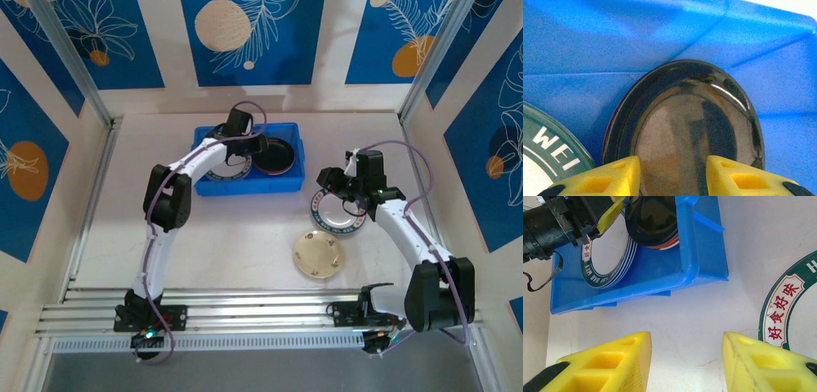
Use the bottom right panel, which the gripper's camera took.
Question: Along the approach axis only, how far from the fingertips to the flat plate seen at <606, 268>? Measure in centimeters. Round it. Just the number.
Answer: 28

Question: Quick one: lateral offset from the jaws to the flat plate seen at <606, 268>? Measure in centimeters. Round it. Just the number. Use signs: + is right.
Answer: -16

